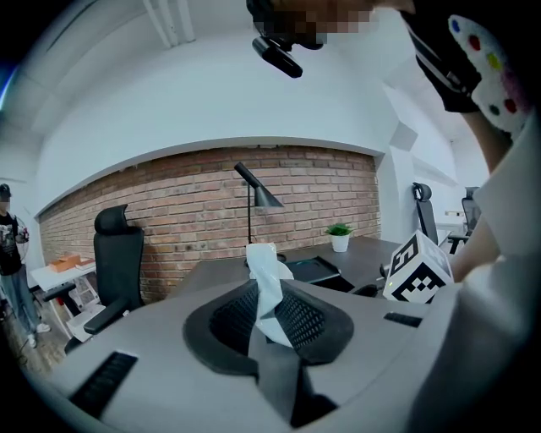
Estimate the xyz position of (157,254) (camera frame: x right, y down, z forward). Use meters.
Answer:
(-0.760, 0.262, 0.677)

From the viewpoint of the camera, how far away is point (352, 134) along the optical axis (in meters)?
0.74

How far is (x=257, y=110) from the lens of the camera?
2.041ft

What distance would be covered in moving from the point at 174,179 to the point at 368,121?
155.1 centimetres

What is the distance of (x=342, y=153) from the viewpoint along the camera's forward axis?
2.885 feet

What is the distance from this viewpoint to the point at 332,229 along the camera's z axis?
67.4 centimetres

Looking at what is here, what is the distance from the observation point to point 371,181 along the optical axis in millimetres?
937

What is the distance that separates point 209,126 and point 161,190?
50.4cm

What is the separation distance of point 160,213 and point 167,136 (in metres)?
0.48

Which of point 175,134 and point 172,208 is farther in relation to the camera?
point 172,208

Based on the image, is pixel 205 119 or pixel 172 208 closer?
pixel 205 119

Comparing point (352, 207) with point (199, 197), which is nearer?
point (199, 197)

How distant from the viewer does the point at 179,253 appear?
27.76 inches

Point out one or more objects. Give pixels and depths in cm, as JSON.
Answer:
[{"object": "tissue", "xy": [269, 284], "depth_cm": 10.1}]

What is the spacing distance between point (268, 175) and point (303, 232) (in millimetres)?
441

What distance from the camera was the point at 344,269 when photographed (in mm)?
475

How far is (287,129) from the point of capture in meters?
0.66

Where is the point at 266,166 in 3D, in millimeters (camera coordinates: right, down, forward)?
(-22, -323, 785)
